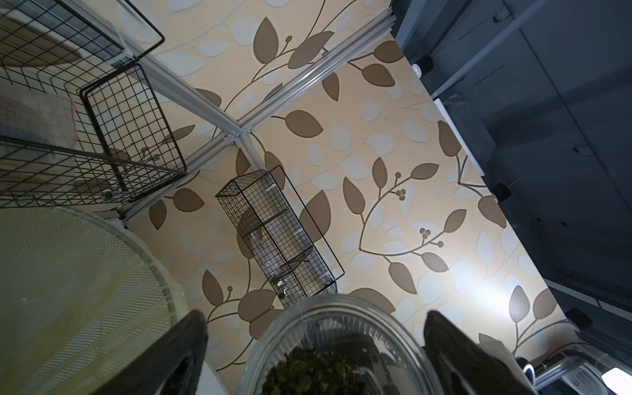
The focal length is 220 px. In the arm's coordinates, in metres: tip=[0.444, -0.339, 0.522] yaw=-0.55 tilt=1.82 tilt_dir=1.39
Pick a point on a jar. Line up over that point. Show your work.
Jar: pixel (341, 325)
Where the gripper would land: (315, 321)
Offset right in the image ≈ 0.009 m
Offset up in the image ≈ 0.002 m
Image right, in the arm's axes = (cos(yaw), sin(yaw)) = (cos(-0.55), sin(-0.55)) = (0.853, -0.523)
Image up, in the arm's axes = (-sin(yaw), cos(yaw)) = (0.523, 0.853)
Move = offset right · image right + offset up · image up = 0.009 · (0.853, -0.523) + 0.002 · (0.523, 0.853) = (0.009, -0.003) m
New position = tip + move = (0.444, -0.339) + (0.009, -0.003) = (0.453, -0.342) m
Length of the move = √(0.009² + (-0.003)²) = 0.009 m
Already lined up (within 0.02 m)? 0.009 < 0.02, so yes
